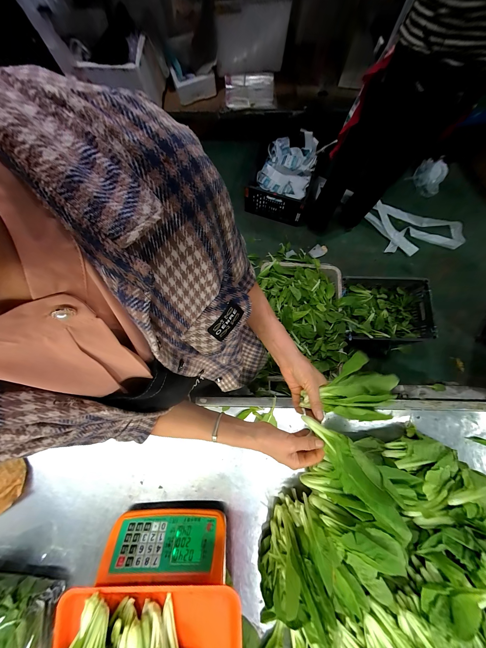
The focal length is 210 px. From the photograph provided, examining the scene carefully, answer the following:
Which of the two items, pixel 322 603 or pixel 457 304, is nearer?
pixel 322 603

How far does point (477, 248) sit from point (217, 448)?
6.848 ft

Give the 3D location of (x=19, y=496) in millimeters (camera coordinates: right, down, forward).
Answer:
(-492, 380, 463)

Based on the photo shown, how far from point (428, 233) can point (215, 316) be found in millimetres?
1944

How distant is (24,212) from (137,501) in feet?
1.969

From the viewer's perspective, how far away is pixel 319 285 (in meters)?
1.126

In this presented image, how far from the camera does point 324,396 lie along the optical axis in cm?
38.8

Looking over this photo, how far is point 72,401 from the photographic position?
184 mm

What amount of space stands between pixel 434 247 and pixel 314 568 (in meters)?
1.902

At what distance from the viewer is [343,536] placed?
0.378 metres

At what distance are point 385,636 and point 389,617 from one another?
2.5 centimetres

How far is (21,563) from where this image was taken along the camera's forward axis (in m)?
0.456

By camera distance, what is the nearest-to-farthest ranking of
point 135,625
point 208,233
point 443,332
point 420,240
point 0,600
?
point 208,233 → point 135,625 → point 0,600 → point 443,332 → point 420,240

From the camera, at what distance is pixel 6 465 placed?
18.65 inches

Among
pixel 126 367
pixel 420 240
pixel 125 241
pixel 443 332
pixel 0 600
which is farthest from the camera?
pixel 420 240

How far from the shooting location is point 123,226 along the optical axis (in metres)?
0.124

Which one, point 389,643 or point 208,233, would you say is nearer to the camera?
point 208,233

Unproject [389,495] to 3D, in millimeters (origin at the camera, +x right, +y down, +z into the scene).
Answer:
(192, 225, 275)

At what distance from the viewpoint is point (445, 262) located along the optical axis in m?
1.446

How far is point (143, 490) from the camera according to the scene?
48.1cm

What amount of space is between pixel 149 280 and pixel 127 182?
62 mm

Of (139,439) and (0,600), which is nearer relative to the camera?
(139,439)

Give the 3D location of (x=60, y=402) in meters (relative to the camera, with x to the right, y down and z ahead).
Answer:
(-0.154, 0.066, 0.177)
